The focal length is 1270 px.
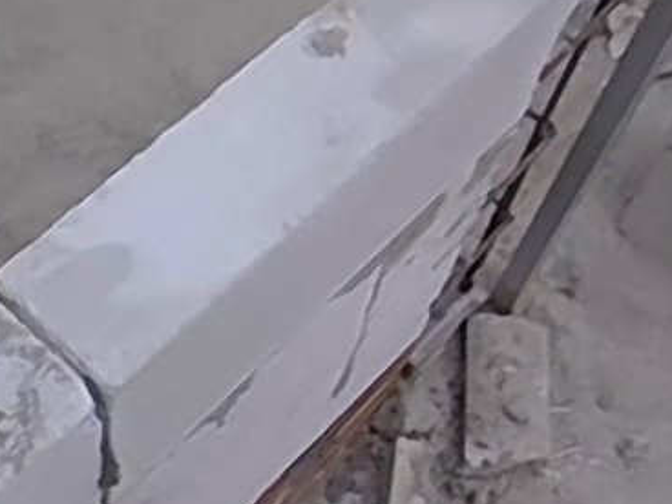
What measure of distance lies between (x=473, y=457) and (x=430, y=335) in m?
0.153

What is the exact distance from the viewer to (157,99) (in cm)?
171.1

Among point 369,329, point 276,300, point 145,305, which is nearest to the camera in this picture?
point 145,305

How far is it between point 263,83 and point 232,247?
120mm

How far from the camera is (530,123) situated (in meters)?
1.321

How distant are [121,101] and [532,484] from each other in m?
0.720

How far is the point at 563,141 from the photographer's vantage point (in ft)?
5.862

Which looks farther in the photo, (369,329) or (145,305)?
(369,329)

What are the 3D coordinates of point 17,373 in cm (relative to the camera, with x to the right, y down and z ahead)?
(-17.1, 6.5, 67.0)

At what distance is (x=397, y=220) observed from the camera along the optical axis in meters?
0.959

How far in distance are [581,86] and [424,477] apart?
65.9cm

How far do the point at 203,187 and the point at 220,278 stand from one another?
0.067 meters

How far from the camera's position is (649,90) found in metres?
1.760

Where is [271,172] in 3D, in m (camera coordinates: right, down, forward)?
(-0.039, -0.047, 0.757)

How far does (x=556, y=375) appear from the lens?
1613 millimetres

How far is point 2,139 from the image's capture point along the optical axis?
1.688 meters

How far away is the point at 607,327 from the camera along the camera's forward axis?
1.641m

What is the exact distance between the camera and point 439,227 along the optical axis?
1123mm

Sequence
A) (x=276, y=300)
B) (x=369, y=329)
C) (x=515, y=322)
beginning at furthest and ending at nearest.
(x=515, y=322) > (x=369, y=329) > (x=276, y=300)

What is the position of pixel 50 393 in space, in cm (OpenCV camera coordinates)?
(-15.3, 7.6, 66.7)

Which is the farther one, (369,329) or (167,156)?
(369,329)

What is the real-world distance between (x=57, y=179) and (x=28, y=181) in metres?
0.041
